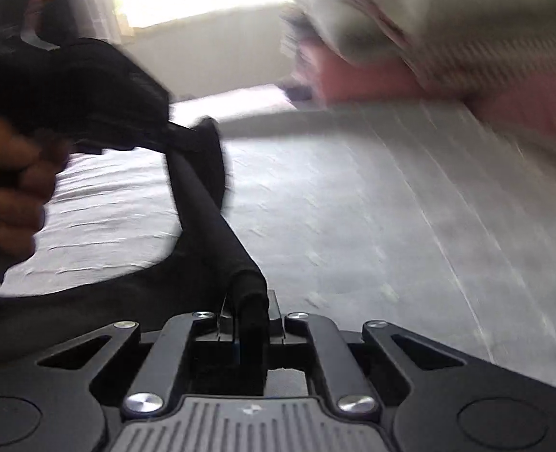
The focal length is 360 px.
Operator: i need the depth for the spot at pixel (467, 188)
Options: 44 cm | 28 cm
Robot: 44 cm
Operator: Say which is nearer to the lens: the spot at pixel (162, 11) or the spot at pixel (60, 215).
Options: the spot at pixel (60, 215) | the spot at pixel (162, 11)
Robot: the spot at pixel (60, 215)
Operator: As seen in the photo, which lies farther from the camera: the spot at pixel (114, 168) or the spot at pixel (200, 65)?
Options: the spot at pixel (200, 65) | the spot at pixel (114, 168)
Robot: the spot at pixel (200, 65)
